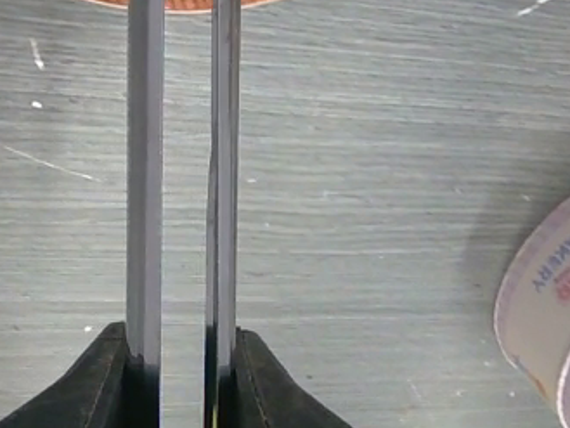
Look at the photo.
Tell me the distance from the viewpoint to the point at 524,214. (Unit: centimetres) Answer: ~32.4 centimetres
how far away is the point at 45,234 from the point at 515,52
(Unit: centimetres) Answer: ~19.5 centimetres
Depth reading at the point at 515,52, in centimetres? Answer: ~28.0 centimetres
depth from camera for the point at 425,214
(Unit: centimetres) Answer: ~30.7 centimetres
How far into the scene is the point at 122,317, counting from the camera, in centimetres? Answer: ~28.5 centimetres
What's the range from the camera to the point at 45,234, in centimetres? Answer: ~25.5 centimetres
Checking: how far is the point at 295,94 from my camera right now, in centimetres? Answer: ~26.0 centimetres
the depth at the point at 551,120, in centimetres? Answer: ~30.2 centimetres
